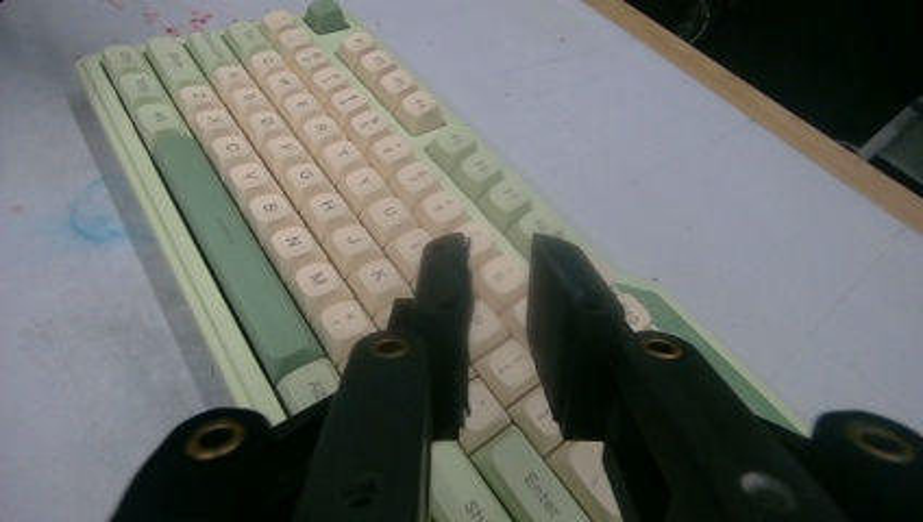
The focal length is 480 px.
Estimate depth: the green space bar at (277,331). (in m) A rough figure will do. 0.15
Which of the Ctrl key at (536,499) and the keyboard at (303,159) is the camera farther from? keyboard
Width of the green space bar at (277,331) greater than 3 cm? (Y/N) N.
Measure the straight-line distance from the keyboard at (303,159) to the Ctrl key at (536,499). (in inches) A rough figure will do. 6
